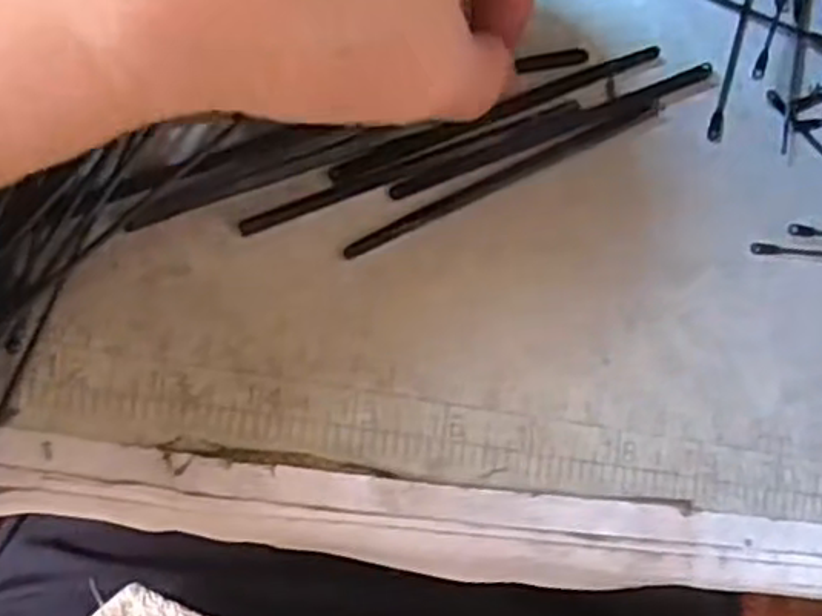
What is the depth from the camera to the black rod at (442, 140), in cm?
26.1
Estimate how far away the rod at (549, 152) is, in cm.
26.3
